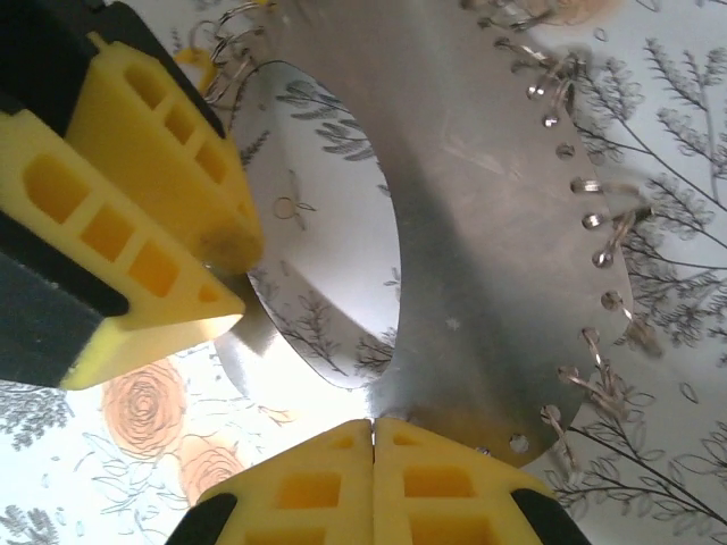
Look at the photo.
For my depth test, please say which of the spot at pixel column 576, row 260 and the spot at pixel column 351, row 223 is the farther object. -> the spot at pixel column 351, row 223
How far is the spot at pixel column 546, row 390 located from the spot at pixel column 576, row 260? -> 4 centimetres
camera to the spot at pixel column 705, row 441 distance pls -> 11 centimetres
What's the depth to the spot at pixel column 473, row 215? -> 14 centimetres
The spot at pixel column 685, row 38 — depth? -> 13 centimetres
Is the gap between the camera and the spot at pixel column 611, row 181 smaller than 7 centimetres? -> no
